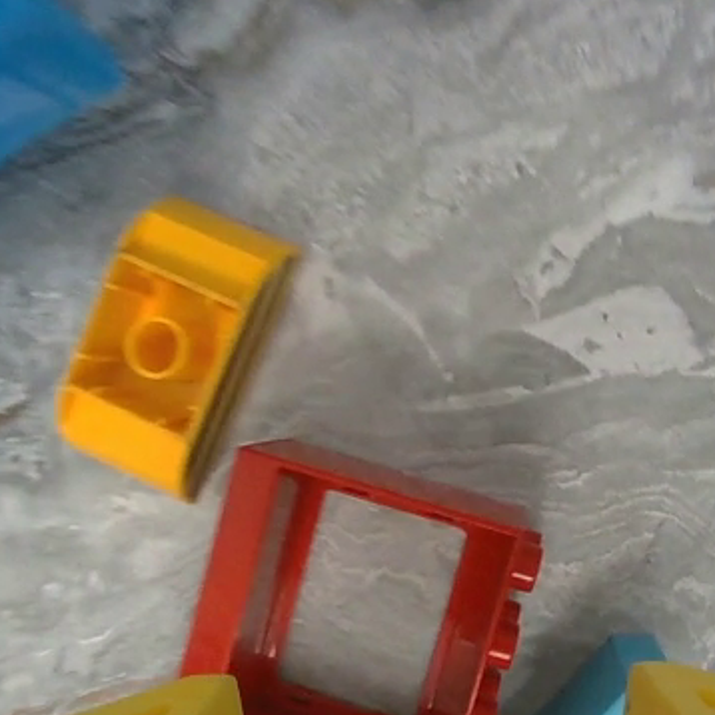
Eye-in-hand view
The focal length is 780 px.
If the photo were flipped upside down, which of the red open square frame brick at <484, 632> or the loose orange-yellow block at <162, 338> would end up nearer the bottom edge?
the loose orange-yellow block
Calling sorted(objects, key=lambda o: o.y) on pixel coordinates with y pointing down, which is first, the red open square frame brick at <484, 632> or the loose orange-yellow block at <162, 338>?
the loose orange-yellow block
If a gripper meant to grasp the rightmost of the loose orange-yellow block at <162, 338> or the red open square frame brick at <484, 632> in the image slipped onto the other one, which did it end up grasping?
the loose orange-yellow block
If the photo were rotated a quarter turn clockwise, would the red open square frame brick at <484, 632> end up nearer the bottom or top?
bottom
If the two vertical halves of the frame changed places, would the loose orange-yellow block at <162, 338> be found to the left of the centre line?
no
